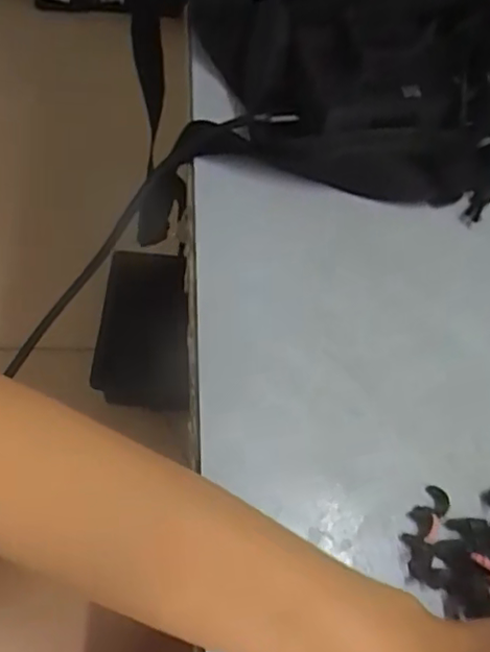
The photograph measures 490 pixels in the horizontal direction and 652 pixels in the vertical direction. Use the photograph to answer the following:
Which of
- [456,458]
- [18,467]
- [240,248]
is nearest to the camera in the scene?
[18,467]

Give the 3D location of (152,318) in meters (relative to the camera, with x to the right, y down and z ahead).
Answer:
(-0.138, -0.008, 0.945)

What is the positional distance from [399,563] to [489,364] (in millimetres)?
118

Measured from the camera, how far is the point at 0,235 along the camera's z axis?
168.1cm

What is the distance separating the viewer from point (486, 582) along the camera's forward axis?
253 mm

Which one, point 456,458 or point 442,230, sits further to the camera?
point 442,230

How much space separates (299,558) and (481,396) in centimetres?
14.0

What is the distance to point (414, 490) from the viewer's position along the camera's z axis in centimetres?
29.3

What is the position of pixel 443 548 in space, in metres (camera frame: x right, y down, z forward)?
(0.087, 0.099, 0.280)

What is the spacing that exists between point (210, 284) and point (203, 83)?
0.152 metres

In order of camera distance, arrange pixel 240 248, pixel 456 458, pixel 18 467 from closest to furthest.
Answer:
pixel 18 467
pixel 456 458
pixel 240 248

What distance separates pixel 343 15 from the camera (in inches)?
15.22

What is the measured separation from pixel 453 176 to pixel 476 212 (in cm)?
4.6

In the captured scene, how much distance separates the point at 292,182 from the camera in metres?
0.396

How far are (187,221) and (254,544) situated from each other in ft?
0.716

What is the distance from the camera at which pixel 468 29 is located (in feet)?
1.375

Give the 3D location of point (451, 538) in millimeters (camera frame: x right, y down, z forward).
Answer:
(92, 95, 284)

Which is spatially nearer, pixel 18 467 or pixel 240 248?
pixel 18 467

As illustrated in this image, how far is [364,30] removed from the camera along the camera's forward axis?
15.45 inches

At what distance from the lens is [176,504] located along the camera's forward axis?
9.26 inches

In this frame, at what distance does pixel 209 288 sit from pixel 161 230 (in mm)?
176

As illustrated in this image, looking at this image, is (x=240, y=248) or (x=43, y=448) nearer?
(x=43, y=448)

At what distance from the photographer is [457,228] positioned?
395mm
